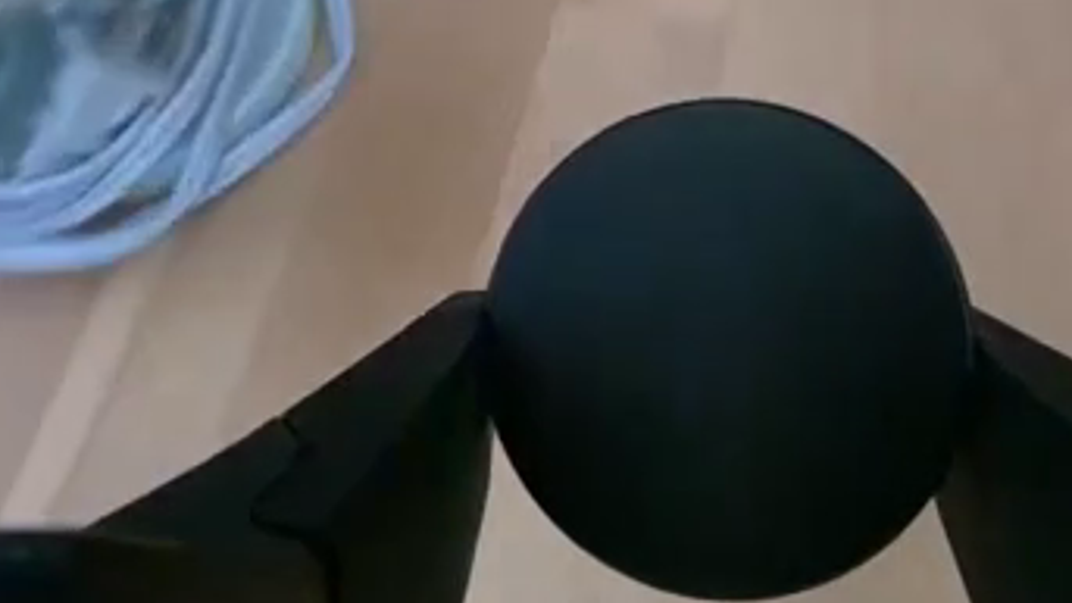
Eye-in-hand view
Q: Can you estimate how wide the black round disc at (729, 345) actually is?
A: It's about 46 millimeters across.
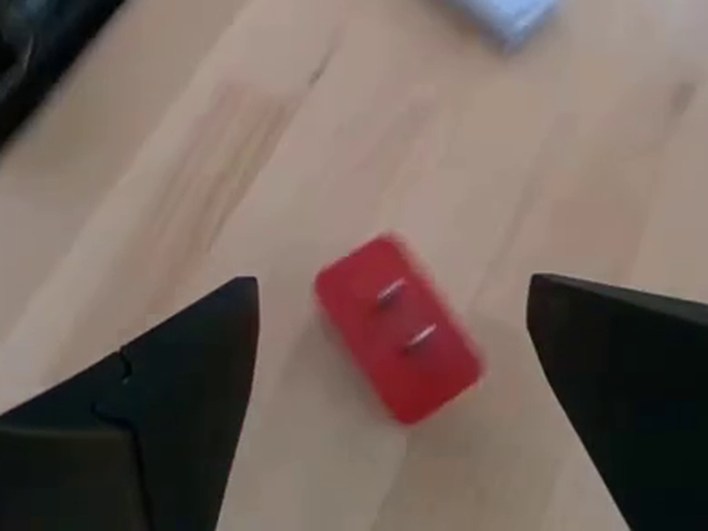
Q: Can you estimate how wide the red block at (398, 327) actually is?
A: It's about 28 millimeters across.
